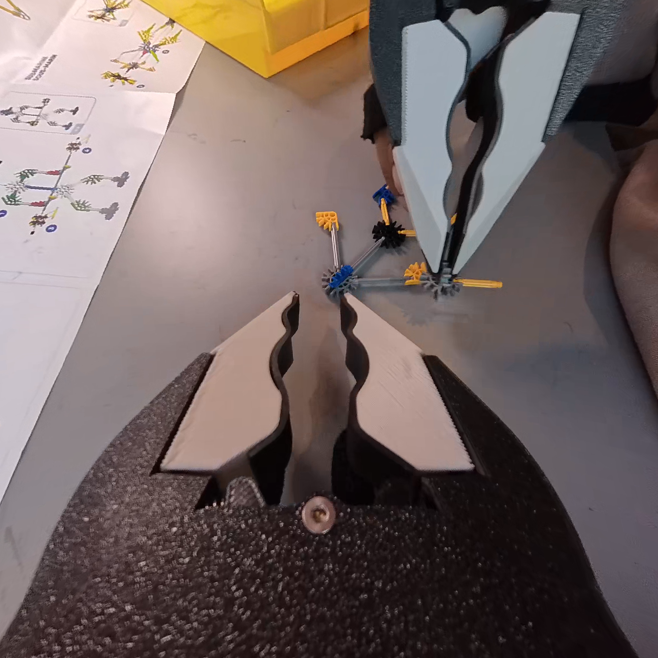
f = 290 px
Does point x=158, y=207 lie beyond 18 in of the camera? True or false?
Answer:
false
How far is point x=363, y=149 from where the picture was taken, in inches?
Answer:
9.5
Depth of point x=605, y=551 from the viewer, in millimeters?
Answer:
138
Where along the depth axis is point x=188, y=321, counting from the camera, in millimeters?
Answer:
173
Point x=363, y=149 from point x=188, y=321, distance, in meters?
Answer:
0.194
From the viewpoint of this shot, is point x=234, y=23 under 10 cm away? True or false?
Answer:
false
